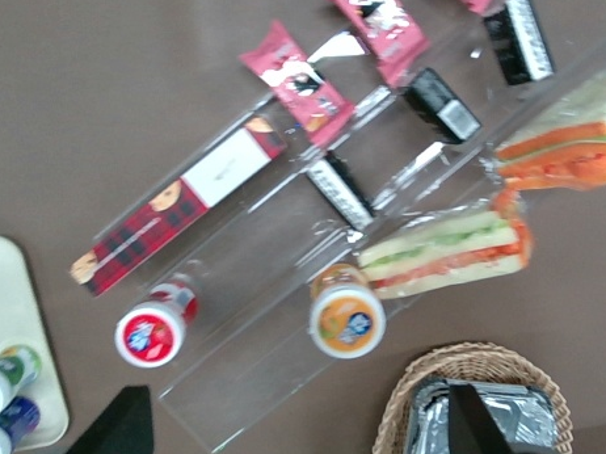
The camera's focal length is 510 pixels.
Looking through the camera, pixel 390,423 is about 23.7in away.
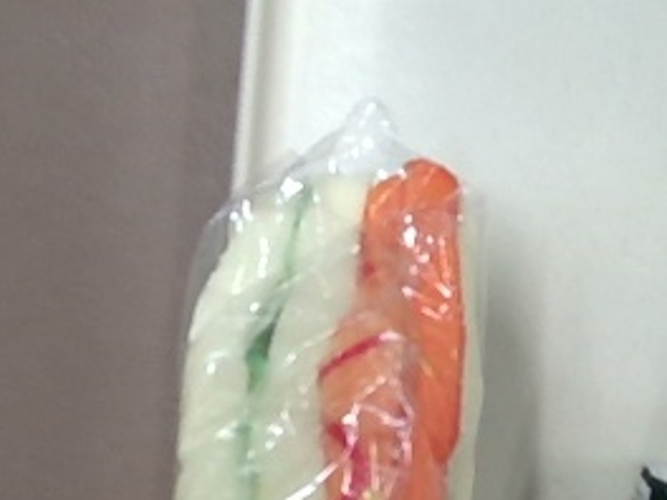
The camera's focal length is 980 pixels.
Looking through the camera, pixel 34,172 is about 11.2in away.
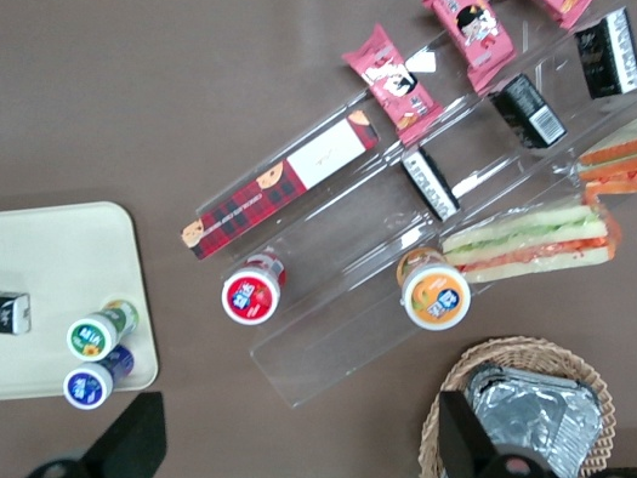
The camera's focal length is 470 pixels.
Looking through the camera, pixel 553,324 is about 24.2in away.
